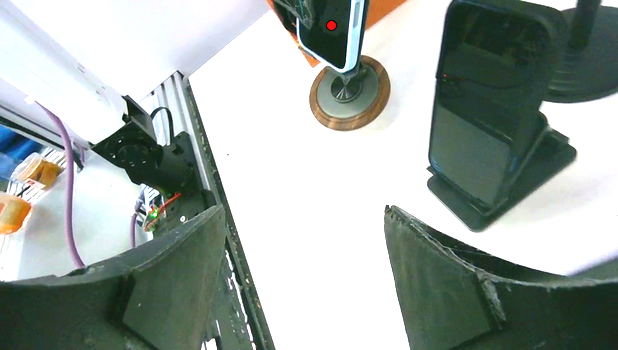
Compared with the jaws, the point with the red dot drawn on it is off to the right.
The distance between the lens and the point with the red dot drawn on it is 10in.
